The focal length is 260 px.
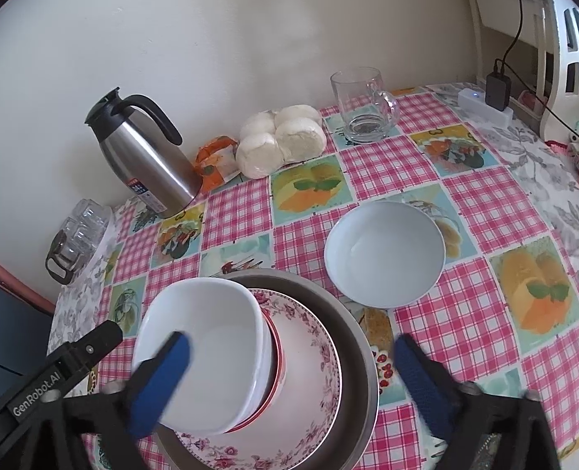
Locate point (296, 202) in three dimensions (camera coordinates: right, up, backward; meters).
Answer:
(0.010, 0.047, -0.368)

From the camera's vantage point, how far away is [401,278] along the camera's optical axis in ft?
0.748

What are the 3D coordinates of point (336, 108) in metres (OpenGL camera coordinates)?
(0.099, 0.271, -0.492)

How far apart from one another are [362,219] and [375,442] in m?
0.224

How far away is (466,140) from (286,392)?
1.446 feet

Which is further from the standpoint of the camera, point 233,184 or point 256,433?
point 233,184

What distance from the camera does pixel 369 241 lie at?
25.8 centimetres

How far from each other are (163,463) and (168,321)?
0.228 meters

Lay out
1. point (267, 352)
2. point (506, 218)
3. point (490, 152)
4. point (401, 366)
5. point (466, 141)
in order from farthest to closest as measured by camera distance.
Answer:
point (466, 141) → point (490, 152) → point (506, 218) → point (267, 352) → point (401, 366)

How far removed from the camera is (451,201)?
10.96 inches

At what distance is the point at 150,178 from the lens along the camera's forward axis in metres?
0.409

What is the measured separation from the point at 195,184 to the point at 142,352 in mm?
384

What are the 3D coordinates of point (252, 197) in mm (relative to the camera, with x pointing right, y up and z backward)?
(-59, 60, -406)

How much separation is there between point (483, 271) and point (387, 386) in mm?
160

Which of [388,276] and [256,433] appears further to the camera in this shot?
[388,276]

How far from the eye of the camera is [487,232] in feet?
0.783

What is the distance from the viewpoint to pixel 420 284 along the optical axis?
0.202 m

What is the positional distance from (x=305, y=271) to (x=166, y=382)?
0.228 meters

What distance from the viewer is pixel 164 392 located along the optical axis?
3.10 inches

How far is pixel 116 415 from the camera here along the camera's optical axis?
0.050 metres

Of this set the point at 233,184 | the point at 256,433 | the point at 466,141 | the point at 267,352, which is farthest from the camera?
the point at 233,184

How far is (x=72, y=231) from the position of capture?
494 mm

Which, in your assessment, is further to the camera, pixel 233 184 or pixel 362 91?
pixel 233 184
